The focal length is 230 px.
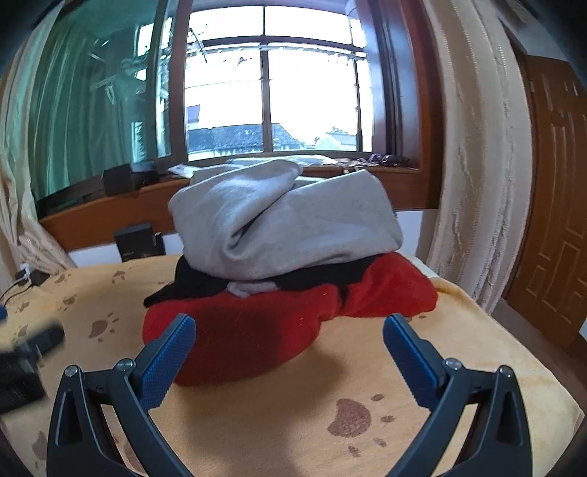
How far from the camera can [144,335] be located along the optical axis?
0.19m

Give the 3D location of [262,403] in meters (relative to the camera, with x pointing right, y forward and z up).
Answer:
(-0.026, 0.176, -0.146)

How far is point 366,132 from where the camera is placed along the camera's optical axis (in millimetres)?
2124

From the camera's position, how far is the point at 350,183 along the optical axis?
1.083ft

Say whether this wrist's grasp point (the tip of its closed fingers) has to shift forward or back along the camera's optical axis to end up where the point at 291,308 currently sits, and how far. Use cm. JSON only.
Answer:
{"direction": "forward", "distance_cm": 10.7}

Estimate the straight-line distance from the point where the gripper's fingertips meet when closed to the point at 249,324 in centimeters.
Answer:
10.7

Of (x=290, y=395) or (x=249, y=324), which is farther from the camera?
(x=249, y=324)

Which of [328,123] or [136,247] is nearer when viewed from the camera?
[136,247]

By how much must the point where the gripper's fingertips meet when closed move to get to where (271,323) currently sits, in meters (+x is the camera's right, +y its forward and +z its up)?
(-0.020, 0.092, -0.040)

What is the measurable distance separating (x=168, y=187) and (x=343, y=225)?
38.6 cm

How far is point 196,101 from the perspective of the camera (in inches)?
67.01

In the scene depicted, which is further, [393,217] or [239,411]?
[393,217]

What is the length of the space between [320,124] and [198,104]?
1246mm

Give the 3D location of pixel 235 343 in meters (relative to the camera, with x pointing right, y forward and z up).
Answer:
(-0.054, 0.205, -0.095)

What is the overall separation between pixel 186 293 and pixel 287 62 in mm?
2285

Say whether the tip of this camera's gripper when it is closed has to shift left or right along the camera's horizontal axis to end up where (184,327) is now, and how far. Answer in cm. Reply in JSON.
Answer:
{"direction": "left", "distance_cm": 5.4}

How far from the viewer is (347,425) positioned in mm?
148

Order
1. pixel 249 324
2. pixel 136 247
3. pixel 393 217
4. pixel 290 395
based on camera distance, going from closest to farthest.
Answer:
pixel 290 395 → pixel 249 324 → pixel 393 217 → pixel 136 247

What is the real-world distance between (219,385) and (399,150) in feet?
2.44

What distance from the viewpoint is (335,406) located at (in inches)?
6.66

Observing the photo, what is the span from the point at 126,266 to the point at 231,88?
80.45 inches

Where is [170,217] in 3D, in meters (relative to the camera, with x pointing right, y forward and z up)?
(-0.275, 0.464, 0.072)

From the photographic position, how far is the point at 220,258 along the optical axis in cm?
22.8

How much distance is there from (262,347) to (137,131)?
2.210 ft

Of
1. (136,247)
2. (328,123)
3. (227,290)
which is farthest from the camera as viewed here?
(328,123)

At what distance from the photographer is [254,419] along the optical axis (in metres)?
0.16

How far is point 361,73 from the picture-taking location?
179.0 centimetres
